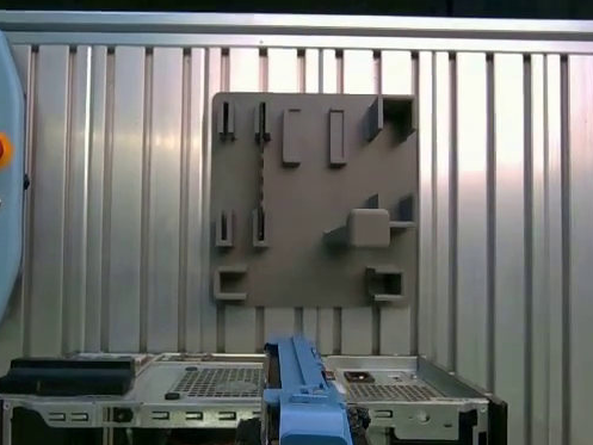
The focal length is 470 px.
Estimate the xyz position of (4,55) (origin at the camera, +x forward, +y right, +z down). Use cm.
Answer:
(44.1, -27.7, -15.9)

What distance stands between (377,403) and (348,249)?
0.197 m

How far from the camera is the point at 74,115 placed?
18.97 inches

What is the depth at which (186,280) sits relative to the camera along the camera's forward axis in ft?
1.549

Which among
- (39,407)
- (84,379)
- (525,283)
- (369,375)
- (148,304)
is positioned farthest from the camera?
(525,283)

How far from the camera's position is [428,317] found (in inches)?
19.20

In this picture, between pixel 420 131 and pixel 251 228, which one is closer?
pixel 251 228

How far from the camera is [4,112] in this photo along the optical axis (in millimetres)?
434

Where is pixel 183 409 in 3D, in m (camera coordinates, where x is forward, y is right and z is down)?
(0.298, -0.074, 0.123)

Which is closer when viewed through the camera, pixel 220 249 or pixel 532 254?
pixel 220 249

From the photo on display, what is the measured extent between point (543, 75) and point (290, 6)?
982 mm

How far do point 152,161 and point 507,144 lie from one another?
37.0 cm

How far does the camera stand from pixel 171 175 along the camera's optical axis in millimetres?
482

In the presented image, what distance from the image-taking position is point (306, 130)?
48.5cm

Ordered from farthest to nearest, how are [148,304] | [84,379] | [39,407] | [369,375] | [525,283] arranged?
1. [525,283]
2. [148,304]
3. [369,375]
4. [84,379]
5. [39,407]

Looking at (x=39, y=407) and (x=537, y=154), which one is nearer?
(x=39, y=407)

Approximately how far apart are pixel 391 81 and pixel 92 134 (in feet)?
1.032

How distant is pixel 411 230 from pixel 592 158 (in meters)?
0.210

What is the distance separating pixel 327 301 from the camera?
1.565 ft

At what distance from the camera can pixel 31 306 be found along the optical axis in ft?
1.511

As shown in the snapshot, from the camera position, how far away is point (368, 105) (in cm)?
49.5

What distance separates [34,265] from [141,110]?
0.193 meters

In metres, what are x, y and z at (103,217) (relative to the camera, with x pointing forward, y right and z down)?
(0.474, -0.197, -0.005)
